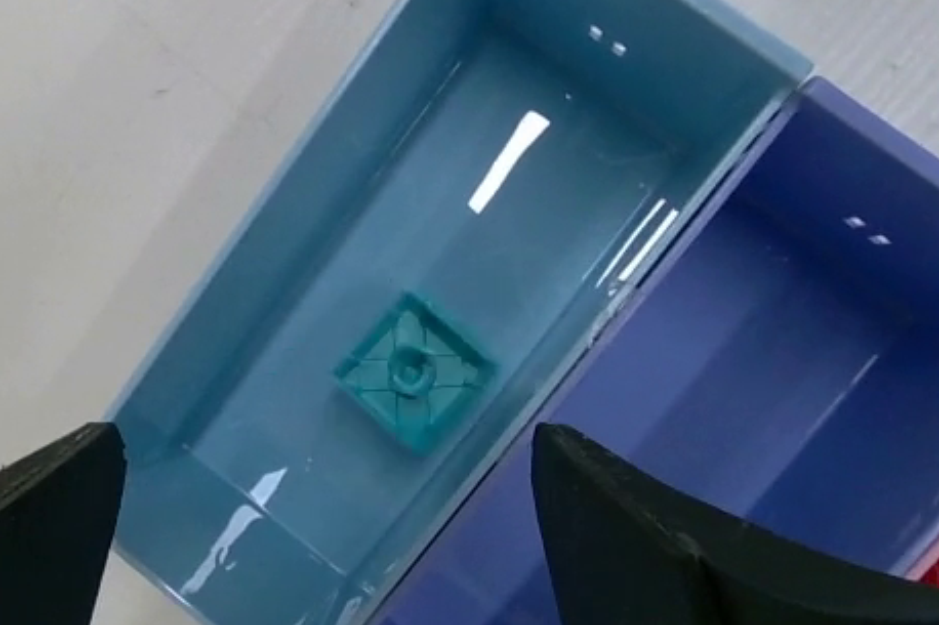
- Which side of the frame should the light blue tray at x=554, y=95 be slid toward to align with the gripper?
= left
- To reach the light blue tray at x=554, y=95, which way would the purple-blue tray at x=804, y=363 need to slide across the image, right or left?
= left
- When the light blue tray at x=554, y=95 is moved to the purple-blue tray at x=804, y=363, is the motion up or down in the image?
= down
